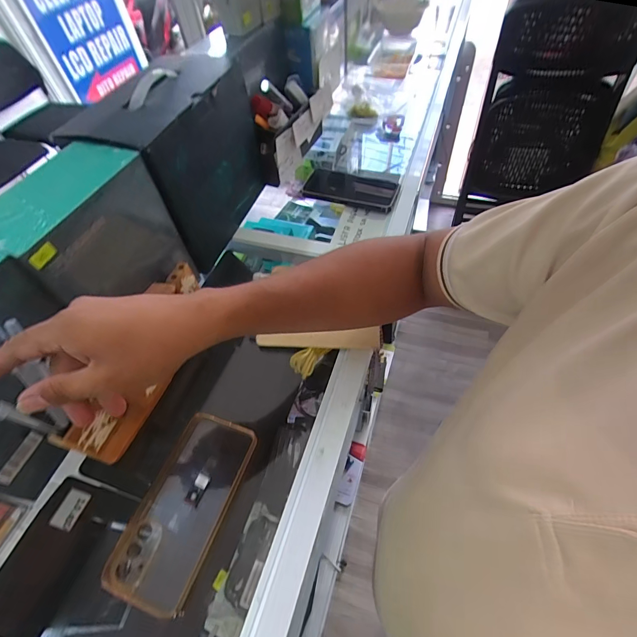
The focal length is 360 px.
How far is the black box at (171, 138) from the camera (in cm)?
50.9
